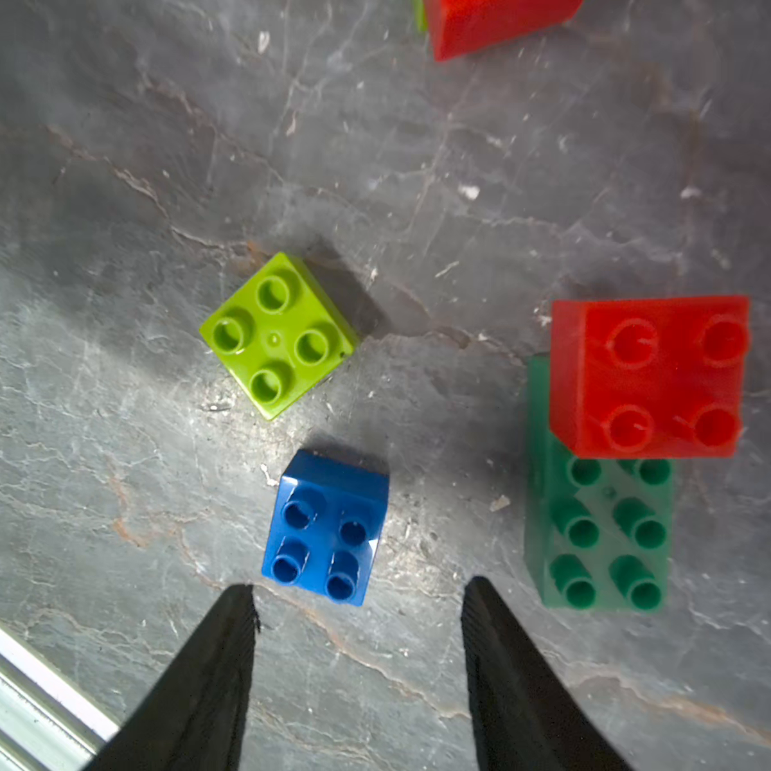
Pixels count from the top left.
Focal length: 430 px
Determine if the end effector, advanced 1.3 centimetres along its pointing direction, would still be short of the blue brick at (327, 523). Yes
